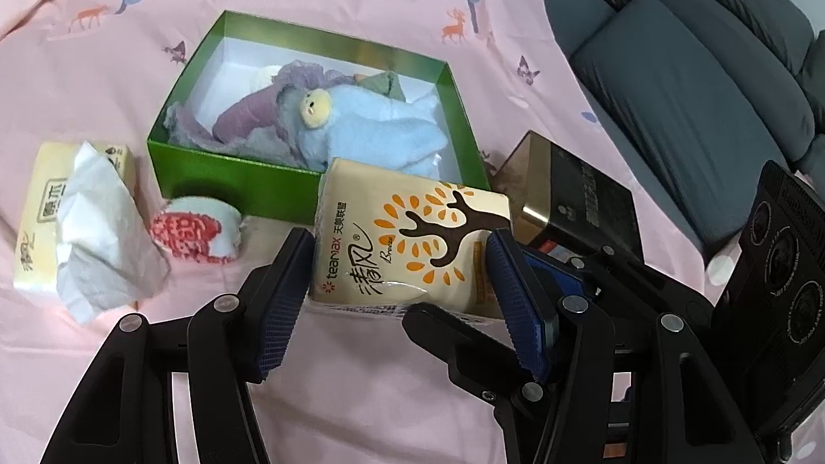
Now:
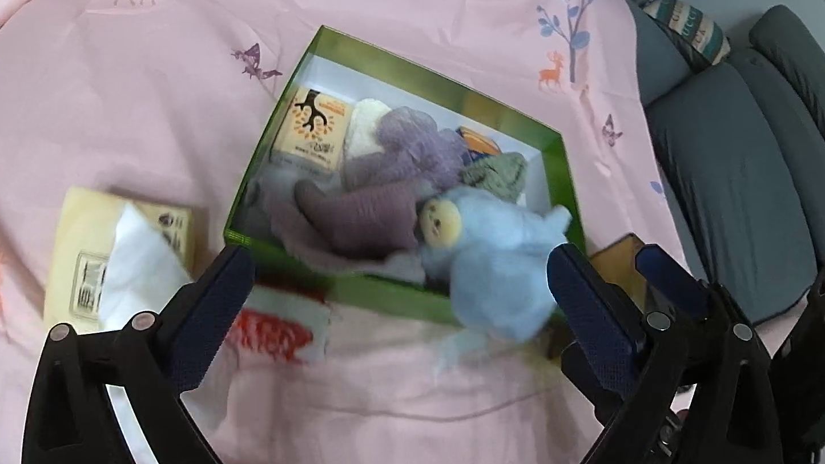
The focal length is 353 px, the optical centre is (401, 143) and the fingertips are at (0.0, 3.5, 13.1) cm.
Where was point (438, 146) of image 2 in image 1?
[320, 79]
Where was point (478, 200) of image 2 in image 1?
[347, 89]
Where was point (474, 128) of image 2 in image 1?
[367, 72]
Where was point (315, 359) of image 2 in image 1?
[228, 254]
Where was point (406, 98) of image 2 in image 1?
[303, 57]
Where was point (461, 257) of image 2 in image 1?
[335, 129]
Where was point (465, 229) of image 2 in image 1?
[335, 106]
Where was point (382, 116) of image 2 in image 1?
[279, 70]
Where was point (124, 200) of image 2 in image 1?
[81, 141]
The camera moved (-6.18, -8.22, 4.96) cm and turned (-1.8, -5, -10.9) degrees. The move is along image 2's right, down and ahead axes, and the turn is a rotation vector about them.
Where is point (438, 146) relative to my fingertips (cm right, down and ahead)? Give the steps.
In image 1: (320, 79)
Lens distortion: small
Corrected for the turn = (320, 79) rotated by (1.8, 5, 10.9) degrees = (366, 57)
Shift in y = 57 − 146 = -89 px
Pixels from centre = 57 − 143 = -86 px
Depth = (focal length × move down − pixels from centre × move ahead) / shift = (353 × (-8.22) − (-86) × 4.96) / (-89) = (-2901.66 − (-426.56)) / (-89) = -2475.1 / (-89) = 27.8 cm
Right of the camera = (x − centre x) × depth / focal length = (438 − 401) × 27.8 / 353 = 2.9 cm
Down from the camera = (y − centre y) × depth / focal length = (146 − 143) × 27.8 / 353 = 0.2 cm
From the fingertips = (right, down, depth) − fingertips = (2.9, 0.2, 27.8) − (0.0, 3.5, 13.1) = (2.9, -3.3, 14.7) cm
Between the fingers? no
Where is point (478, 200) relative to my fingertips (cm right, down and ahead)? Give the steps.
In image 1: (347, 89)
Lens distortion: small
Corrected for the turn = (347, 89) rotated by (1.8, 5, 10.9) degrees = (390, 72)
Shift in y = 72 − 200 = -128 px
Pixels from centre = 72 − 143 = -71 px
Depth = (focal length × move down − pixels from centre × move ahead) / shift = (353 × (-8.22) − (-71) × 4.96) / (-128) = (-2901.66 − (-352.16)) / (-128) = -2549.5 / (-128) = 19.9 cm
Right of the camera ≈ 4.5 cm
Down from the camera ≈ 3.3 cm
From the fingertips = (right, down, depth) − fingertips = (4.5, 3.3, 19.9) − (0.0, 3.5, 13.1) = (4.5, -0.2, 6.8) cm
Between the fingers? no
